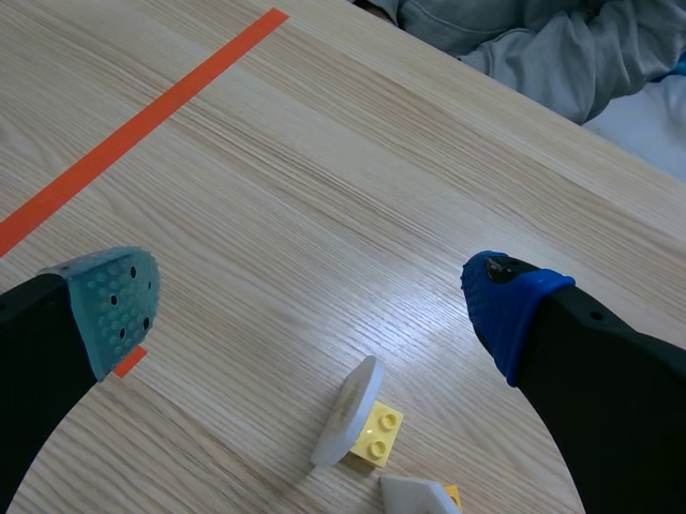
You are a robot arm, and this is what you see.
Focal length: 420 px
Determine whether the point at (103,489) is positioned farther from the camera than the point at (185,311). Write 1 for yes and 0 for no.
0
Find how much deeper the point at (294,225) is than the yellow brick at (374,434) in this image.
3.1 inches.
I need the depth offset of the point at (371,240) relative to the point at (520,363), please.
8.6 inches.
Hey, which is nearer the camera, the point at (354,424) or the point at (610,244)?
The point at (354,424).
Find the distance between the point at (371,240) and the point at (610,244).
8.2 inches.
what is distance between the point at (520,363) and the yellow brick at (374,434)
6.2 inches.
